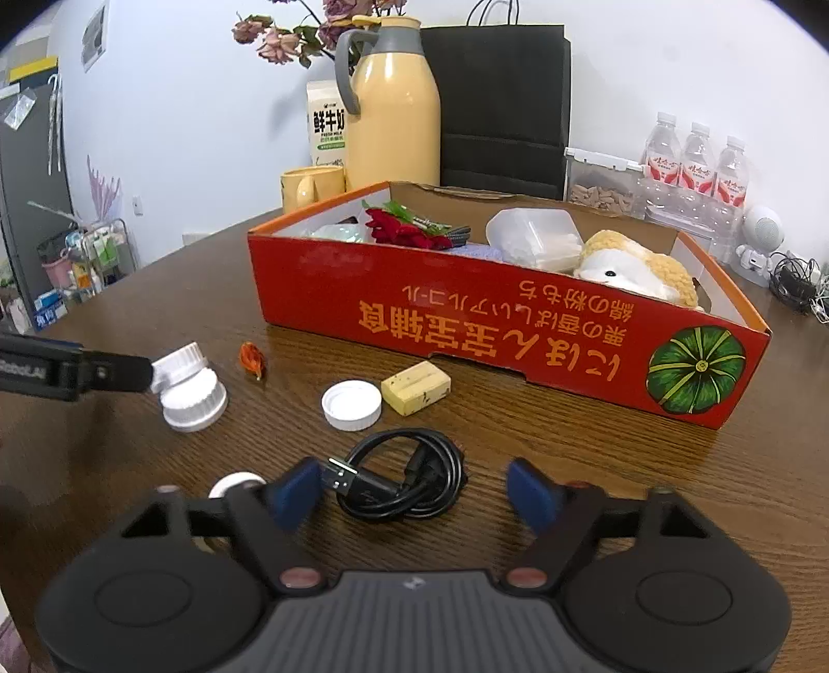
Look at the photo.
Moving sideways at a steady speed, the yellow plush toy would exit the picture quickest by heading which way, left or right?
=> right
Working leftmost-first in the camera view, which should be grasped before the other, the white cap located at [352, 405] or the yellow plush toy?
=> the white cap
